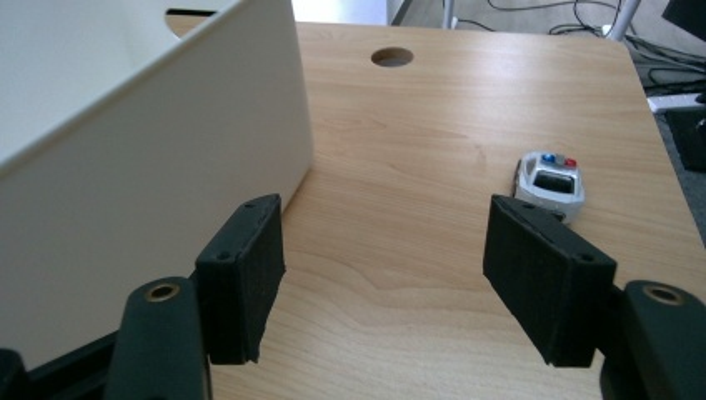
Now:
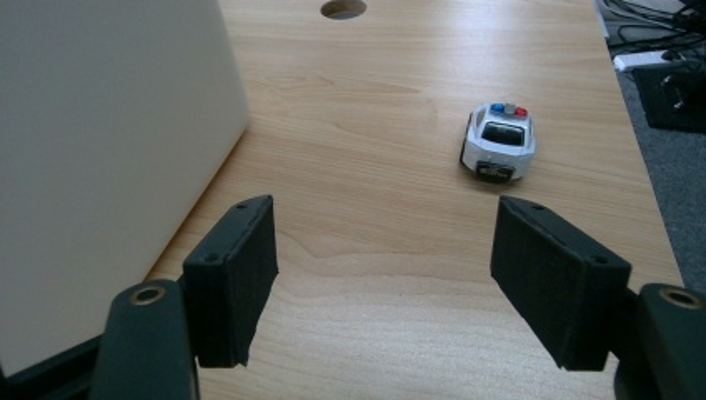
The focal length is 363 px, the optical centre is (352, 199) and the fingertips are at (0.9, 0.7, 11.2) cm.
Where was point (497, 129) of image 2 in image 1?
[548, 178]
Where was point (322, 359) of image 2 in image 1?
[389, 385]
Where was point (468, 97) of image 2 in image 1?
[514, 144]
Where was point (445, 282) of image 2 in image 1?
[500, 318]
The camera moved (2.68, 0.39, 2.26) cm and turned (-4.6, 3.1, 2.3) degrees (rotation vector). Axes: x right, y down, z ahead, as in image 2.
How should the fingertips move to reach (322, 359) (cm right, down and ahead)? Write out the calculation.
Same point in image 1: (389, 385)
Lens distortion: small
Corrected for the turn = (389, 385) rotated by (4.6, -3.1, -2.3) degrees = (375, 348)
Parallax in x = 375 − 322 = 53 px
Pixels from centre = 375 − 352 = 23 px
Depth = (focal length × move right − pixels from centre × move ahead) / parallax = (363 × 2.68 − 23 × 2.26) / 53 = (972.84 − 51.98) / 53 = 920.86 / 53 = 17.4 cm
Right of the camera = (x − centre x) × depth / focal length = (322 − 352) × 17.4 / 363 = -1.4 cm
Down from the camera = (y − centre y) × depth / focal length = (359 − 199) × 17.4 / 363 = 7.7 cm
Offset = (right, down, depth) − fingertips = (-1.4, 7.7, 17.4) − (0.9, 0.7, 11.2) = (-2.3, 7.0, 6.2) cm
If I closed now, would that point be between the fingertips? no
